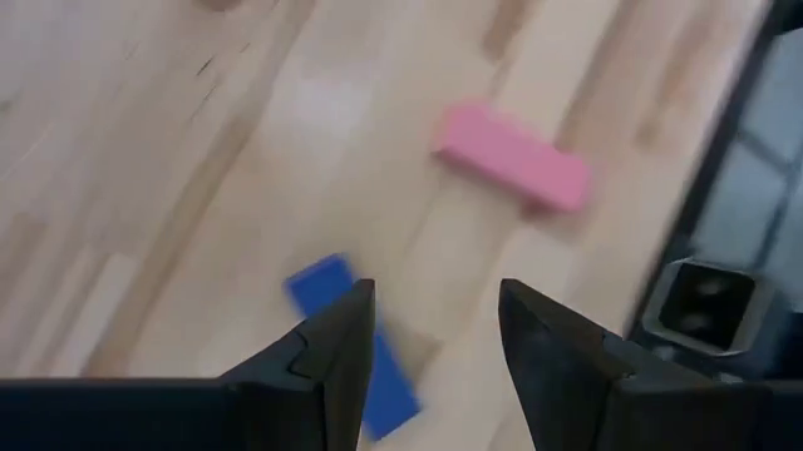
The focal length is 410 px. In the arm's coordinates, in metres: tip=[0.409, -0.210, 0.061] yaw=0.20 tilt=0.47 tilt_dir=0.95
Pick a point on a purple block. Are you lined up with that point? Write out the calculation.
Purple block: at (329, 287)
Where the gripper would land: (372, 268)
Offset right in the image ≈ -0.020 m
Offset up in the image ≈ -0.005 m
Image right, in the arm's axes = (cos(yaw), sin(yaw)) = (cos(0.20), sin(0.20)) = (0.980, 0.199)
Image up, in the arm's axes = (-sin(yaw), cos(yaw)) = (-0.199, 0.980)
Move = offset right × image right + offset up × image up = -0.020 × (0.980, 0.199) + (-0.005) × (-0.199, 0.980) = (-0.019, -0.009) m
Goal = tip + move = (0.409, -0.210) + (-0.019, -0.009) = (0.390, -0.219) m
Length of the move = √((-0.019)² + (-0.009)²) = 0.021 m
Lined up (within 0.02 m)? 0.021 ≥ 0.02, so no
